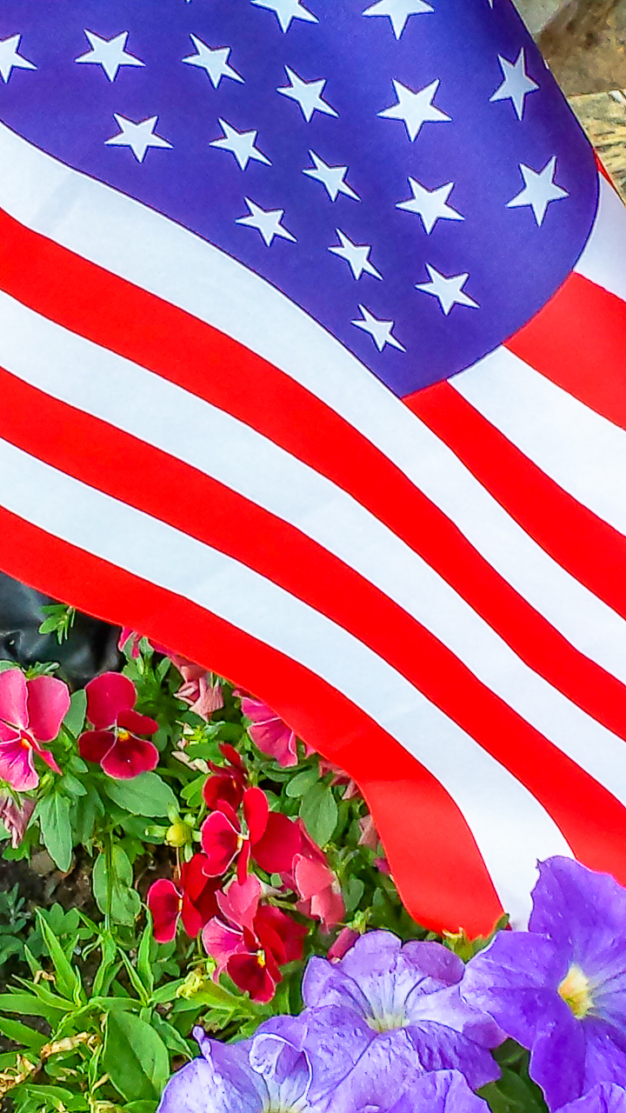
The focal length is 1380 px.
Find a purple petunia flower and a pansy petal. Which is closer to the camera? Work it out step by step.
Purple petunia flower: pixel (399, 1009), depth ≈ 35.5 cm
Pansy petal: pixel (47, 707), depth ≈ 51.1 cm
Compare the depths: 35.5 < 51.1
Closer: purple petunia flower
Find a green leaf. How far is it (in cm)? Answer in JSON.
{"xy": [135, 1057], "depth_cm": 44.6}
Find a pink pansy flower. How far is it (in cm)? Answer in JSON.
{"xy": [316, 883], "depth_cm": 49.3}
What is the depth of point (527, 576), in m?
0.443
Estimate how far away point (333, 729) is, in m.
0.472
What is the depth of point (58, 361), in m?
0.413
